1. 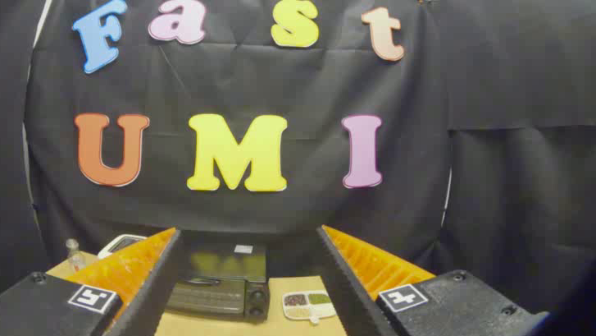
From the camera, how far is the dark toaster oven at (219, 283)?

56.4 centimetres.

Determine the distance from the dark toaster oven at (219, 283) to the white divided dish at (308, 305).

31.6 centimetres.

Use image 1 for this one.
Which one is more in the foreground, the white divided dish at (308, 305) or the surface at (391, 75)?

The white divided dish at (308, 305).

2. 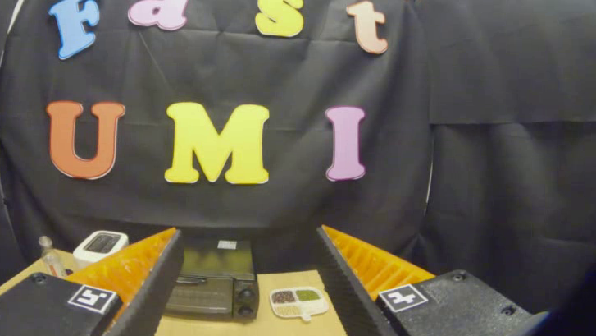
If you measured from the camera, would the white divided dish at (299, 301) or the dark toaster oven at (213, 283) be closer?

The dark toaster oven.

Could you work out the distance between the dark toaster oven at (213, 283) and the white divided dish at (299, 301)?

30.3 centimetres.

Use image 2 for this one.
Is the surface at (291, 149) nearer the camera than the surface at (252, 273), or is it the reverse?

The surface at (252, 273).

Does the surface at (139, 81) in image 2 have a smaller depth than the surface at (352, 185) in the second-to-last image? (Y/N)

Y.

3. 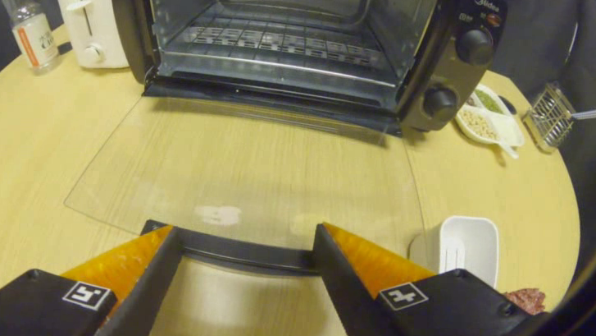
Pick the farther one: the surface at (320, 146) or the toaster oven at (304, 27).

The toaster oven at (304, 27).

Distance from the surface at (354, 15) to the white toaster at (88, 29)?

38.5 centimetres.

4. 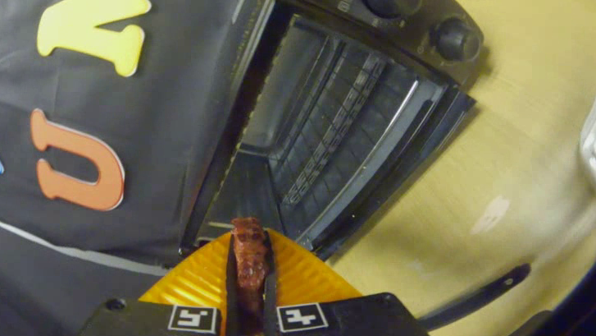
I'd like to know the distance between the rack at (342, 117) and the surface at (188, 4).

37.8 centimetres.

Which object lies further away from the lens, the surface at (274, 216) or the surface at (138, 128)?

The surface at (138, 128).

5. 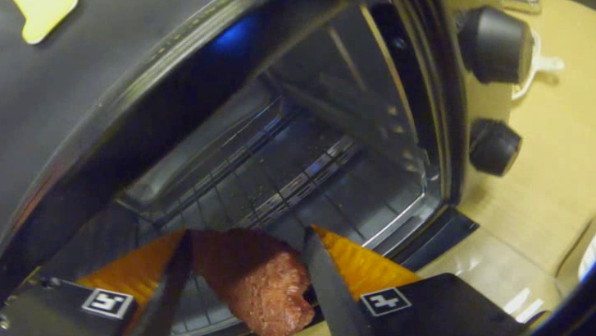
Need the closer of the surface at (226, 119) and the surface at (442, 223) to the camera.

The surface at (442, 223).

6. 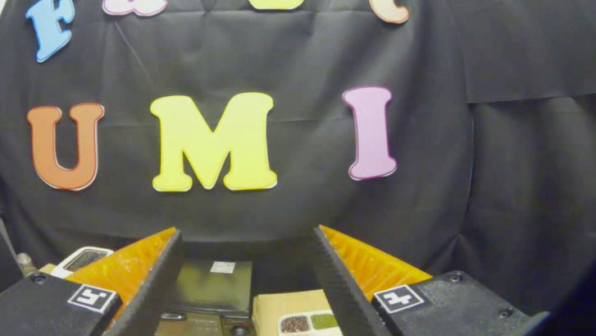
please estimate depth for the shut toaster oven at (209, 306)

40.0 centimetres.

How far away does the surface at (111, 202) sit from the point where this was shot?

62.2 centimetres.

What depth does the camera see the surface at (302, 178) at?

73.5 centimetres.

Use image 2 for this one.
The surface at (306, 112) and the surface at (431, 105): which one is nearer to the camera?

The surface at (306, 112).

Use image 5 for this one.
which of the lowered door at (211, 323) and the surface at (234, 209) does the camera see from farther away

The surface at (234, 209).

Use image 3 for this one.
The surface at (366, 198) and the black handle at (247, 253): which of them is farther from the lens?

The surface at (366, 198).

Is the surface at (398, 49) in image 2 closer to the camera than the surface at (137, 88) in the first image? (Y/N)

N.

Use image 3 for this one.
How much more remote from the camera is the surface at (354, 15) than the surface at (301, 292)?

17.8 centimetres.

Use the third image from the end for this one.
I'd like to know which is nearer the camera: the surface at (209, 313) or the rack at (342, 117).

The surface at (209, 313).

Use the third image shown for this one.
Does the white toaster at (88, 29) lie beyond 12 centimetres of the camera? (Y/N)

Y.

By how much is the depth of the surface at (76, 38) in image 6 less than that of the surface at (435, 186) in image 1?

58.0 centimetres.

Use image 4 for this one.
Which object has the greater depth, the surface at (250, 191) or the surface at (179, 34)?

The surface at (179, 34).

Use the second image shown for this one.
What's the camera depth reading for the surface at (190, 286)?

52.0 centimetres.

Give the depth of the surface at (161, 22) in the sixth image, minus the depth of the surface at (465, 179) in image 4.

37.8 centimetres.

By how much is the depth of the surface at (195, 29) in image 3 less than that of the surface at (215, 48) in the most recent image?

38.6 centimetres.

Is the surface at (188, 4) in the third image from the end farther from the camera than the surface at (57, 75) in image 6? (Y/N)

N.

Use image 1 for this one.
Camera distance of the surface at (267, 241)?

93.5 centimetres.

